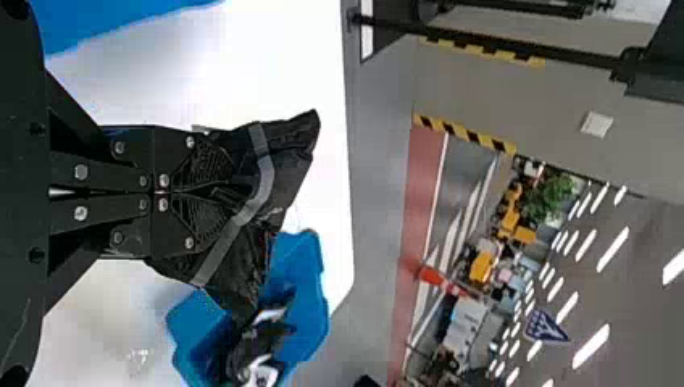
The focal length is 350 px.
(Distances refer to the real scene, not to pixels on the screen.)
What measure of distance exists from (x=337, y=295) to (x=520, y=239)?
10110 mm

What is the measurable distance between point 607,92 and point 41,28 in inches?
93.09

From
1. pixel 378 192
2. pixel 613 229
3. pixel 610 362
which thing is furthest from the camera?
pixel 613 229

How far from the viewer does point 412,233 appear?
13.660 feet

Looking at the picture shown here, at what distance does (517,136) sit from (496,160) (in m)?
4.996

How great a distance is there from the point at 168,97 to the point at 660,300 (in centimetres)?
564.2

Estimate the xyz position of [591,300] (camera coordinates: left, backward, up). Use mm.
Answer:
(-4510, -6265, -1972)

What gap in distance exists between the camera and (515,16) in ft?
7.604

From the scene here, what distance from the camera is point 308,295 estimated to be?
0.612m

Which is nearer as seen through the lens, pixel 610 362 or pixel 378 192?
pixel 378 192

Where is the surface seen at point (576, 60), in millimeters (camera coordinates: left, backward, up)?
(-835, -1232, 471)

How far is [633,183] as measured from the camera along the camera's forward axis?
2.045 meters

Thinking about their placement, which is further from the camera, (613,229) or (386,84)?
(613,229)

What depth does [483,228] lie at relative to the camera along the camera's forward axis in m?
9.248

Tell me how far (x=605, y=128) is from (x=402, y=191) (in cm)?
167.4

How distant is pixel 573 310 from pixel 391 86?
7.003 meters

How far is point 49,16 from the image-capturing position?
0.189 meters

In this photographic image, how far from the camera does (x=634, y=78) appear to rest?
46.71 inches

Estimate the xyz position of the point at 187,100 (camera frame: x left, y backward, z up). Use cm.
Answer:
(15.3, -34.5, 9.1)

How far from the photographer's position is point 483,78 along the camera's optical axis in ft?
7.328

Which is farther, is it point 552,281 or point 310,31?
point 552,281

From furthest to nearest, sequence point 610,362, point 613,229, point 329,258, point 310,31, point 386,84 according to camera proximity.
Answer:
point 613,229 → point 610,362 → point 386,84 → point 329,258 → point 310,31

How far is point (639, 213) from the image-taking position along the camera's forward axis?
234.55 inches
